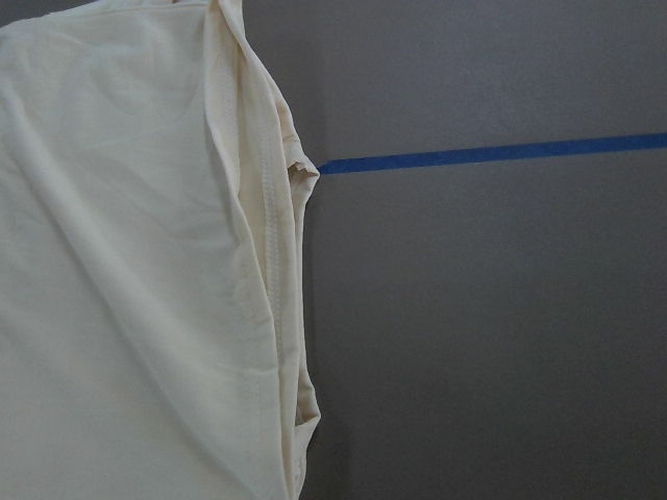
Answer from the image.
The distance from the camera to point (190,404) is 27.3 centimetres.
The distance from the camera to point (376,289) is 28.4 centimetres.
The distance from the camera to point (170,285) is 29.9 centimetres.
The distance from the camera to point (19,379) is 29.2 centimetres.
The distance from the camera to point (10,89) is 37.5 centimetres.
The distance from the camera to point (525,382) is 25.7 centimetres.
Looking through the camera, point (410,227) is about 29.4 centimetres away.
